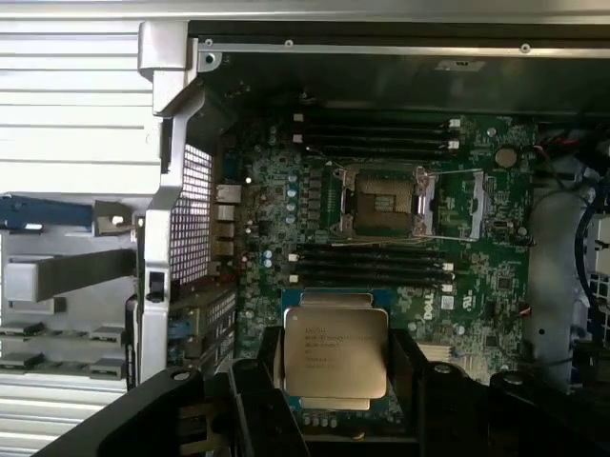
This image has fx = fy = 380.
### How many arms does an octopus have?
An octopus has eight arms.

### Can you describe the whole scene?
A wrist or gripper camera looks down into an open Dell computer with a green motherboard. Dark gripper fingers at the bottom hold a square metal processor above the board. An empty-looking socket sits between two groups of black memory slots, and ridged pale metal is visible at the left.

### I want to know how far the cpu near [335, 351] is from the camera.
Approximately 0.136 m.

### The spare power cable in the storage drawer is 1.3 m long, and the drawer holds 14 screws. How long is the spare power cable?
The spare power cable is 1.3 m long.

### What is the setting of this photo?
It shows the inside of an open computer case with a circuit board.

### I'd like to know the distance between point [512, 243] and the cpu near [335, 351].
Approximately 0.302 m.

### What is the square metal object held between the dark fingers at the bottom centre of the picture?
A computer processor

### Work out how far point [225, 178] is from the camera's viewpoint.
Approximately 0.374 m.

